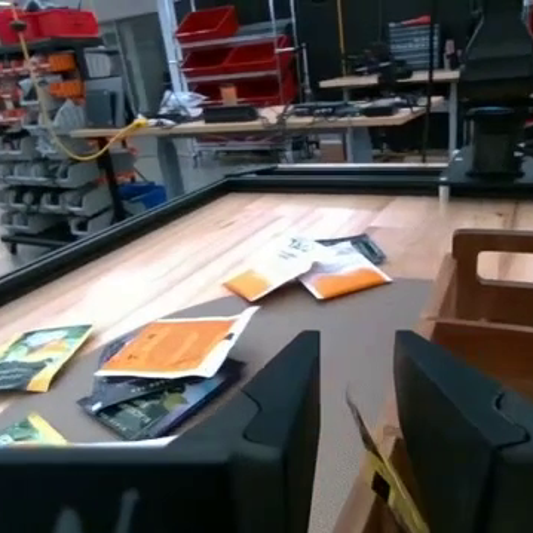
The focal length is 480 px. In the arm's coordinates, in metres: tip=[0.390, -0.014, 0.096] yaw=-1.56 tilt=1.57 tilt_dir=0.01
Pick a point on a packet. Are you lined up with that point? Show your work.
Packet: at (386, 475)
Spot straight below the gripper: (360, 525)
Offset right in the picture ~ 0.009 m
Offset up in the picture ~ 0.017 m
Picture right, in the arm's axes = (cos(yaw), sin(yaw)) = (cos(-1.56), sin(-1.56)) = (0.011, -1.000)
Picture up, in the arm's axes = (-sin(yaw), cos(yaw)) = (1.000, 0.011)
Move = offset right * picture right + offset up * picture up = 0.009 * (0.011, -1.000) + 0.017 * (1.000, 0.011) = (0.017, -0.009) m
Target = tip + move = (0.390, -0.014) + (0.017, -0.009) = (0.407, -0.023) m
Length of the move = sqrt(0.017**2 + (-0.009)**2) = 0.019 m
Lined up (within 0.02 m)? 0.019 < 0.02, so yes
